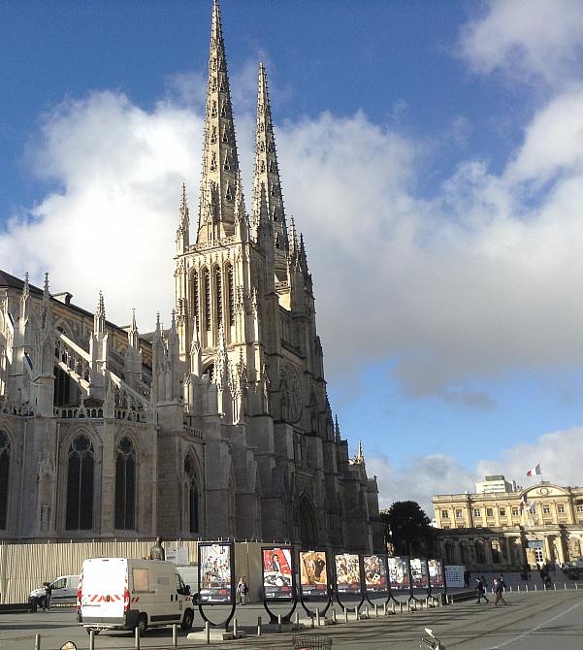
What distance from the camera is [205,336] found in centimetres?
6325

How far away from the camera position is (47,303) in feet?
133

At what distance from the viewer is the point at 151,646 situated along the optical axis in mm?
16578

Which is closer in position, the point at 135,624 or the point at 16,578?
the point at 135,624

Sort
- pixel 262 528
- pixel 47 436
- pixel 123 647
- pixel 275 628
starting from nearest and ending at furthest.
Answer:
pixel 123 647 < pixel 275 628 < pixel 47 436 < pixel 262 528

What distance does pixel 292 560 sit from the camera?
837 inches

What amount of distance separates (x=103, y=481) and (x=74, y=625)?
16.7 m

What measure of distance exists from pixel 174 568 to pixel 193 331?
43952mm

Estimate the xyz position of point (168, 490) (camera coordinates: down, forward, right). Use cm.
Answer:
(950, 4306, -707)

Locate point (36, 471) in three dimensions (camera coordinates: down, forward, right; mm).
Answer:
(7226, 36875, -12544)

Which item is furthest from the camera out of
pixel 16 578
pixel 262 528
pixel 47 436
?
pixel 262 528

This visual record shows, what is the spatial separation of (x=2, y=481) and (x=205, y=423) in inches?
591

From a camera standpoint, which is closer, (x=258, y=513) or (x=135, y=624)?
(x=135, y=624)

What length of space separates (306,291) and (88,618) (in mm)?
59642

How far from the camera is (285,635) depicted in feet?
62.5

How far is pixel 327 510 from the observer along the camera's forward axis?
65938mm

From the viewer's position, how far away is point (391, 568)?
93.7 feet

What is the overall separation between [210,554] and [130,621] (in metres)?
3.07

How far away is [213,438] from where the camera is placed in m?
48.4

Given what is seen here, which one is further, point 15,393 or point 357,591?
point 15,393

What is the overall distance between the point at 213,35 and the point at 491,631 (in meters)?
73.0

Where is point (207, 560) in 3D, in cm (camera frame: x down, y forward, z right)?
(639, 2036, -229)

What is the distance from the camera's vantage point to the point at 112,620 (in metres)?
17.9
